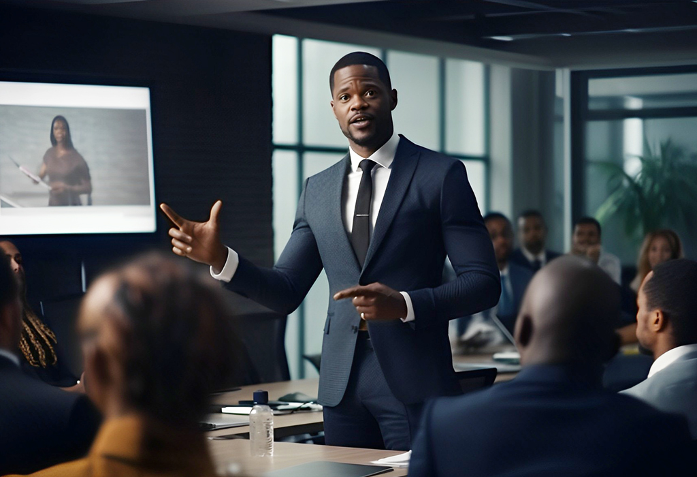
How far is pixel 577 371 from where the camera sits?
5.23 feet

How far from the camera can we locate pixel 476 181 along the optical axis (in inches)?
472

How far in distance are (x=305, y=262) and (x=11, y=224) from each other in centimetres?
326

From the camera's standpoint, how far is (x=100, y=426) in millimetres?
1073

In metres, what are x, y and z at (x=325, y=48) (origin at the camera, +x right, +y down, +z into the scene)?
(-0.22, -1.74, 9.41)

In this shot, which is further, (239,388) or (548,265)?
(239,388)

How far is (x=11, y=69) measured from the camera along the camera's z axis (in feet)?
18.8

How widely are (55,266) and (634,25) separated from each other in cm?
565

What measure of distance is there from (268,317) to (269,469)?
3991 mm

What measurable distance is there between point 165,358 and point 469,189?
1844 mm

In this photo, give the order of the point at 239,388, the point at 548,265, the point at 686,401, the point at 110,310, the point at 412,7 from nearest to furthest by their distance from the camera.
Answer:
1. the point at 110,310
2. the point at 548,265
3. the point at 686,401
4. the point at 239,388
5. the point at 412,7

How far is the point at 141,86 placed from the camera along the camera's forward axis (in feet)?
20.5

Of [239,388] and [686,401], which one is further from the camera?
[239,388]

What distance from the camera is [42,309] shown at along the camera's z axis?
473 centimetres

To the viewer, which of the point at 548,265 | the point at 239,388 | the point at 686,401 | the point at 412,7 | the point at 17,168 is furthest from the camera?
the point at 412,7

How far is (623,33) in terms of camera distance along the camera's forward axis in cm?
999

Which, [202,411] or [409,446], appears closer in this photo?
[202,411]

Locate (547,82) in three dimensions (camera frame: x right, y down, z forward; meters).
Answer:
(2.31, -1.81, 11.90)

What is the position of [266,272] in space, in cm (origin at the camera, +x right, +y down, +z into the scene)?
(-23, 9, 283)

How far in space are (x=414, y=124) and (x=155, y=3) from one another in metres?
5.11

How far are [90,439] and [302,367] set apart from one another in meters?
7.43

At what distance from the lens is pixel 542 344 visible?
161cm

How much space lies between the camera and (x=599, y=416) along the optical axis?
158cm
